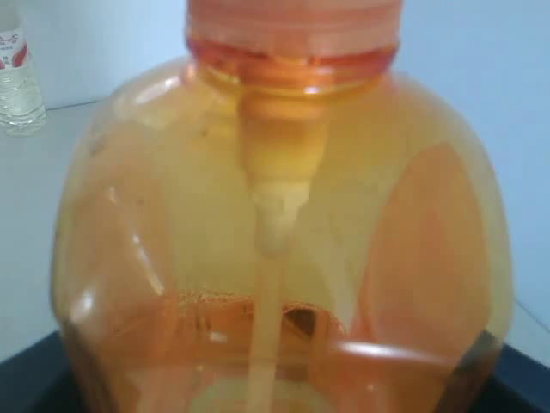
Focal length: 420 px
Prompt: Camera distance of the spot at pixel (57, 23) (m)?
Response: 0.596 m

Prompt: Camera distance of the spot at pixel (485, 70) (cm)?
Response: 44.3 cm

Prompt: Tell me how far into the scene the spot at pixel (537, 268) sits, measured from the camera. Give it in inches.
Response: 17.8 in

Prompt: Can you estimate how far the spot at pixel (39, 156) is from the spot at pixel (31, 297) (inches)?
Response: 9.6 in

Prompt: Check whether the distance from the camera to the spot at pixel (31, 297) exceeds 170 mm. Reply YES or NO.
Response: YES

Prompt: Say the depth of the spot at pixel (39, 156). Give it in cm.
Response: 59.6 cm

